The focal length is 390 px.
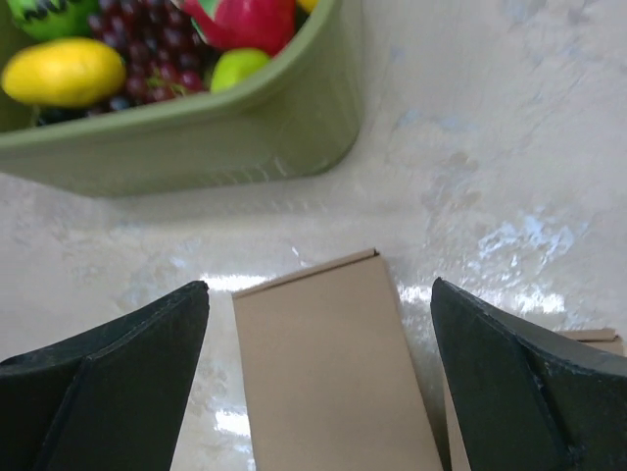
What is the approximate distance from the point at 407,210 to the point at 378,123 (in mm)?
91

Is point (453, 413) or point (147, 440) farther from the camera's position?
point (453, 413)

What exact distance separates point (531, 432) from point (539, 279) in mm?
249

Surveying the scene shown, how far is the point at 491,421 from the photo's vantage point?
0.097m

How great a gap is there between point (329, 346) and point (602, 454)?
0.787 ft

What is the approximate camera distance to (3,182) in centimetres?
50.1

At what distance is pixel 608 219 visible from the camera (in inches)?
11.36

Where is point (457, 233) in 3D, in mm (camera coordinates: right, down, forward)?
(112, -7, 319)

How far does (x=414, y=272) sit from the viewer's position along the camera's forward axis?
12.65 inches

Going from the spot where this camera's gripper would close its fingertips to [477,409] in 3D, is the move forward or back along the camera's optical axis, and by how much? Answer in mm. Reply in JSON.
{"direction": "back", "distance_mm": 45}

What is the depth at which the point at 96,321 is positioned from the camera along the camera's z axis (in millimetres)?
405

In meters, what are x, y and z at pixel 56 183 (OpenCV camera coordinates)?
(-0.250, -0.055, 0.359)

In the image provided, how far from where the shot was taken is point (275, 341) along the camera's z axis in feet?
1.008

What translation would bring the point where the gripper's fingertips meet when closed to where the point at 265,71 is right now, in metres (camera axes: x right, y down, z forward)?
(-0.028, -0.107, 0.052)

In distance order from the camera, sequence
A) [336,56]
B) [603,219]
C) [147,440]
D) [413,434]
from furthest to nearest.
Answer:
[603,219]
[413,434]
[336,56]
[147,440]

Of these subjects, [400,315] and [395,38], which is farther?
[395,38]

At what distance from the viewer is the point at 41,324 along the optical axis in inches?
16.77

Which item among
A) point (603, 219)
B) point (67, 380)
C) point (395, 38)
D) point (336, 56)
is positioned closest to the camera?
point (67, 380)

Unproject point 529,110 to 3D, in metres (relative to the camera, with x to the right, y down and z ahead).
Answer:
(0.177, -0.111, 0.324)

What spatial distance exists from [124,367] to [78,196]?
448 mm

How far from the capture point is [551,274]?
291 millimetres

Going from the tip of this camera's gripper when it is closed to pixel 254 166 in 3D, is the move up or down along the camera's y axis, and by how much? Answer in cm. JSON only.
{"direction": "up", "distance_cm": 8.0}

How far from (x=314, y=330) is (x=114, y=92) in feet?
0.949

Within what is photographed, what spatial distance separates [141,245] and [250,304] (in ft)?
0.549

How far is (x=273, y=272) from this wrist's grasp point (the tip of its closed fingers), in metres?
0.213

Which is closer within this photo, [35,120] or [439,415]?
[439,415]

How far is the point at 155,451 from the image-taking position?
10.2cm
